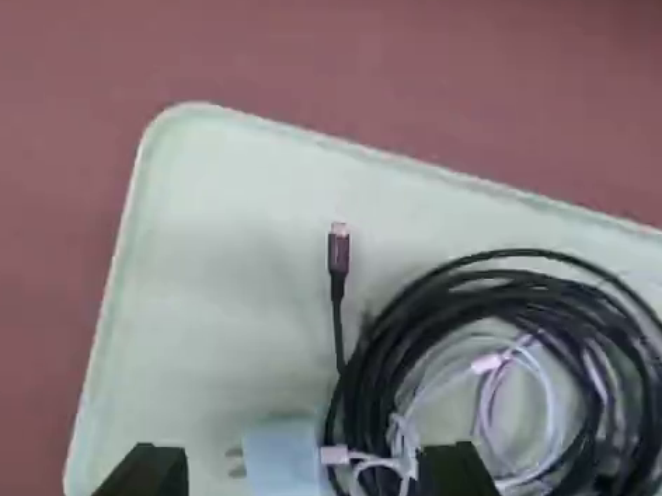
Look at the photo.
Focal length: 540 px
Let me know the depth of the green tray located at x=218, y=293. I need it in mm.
325 mm
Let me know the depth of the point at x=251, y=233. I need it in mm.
324 mm
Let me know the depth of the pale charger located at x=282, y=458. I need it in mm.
317 mm
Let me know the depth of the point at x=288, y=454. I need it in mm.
318 mm
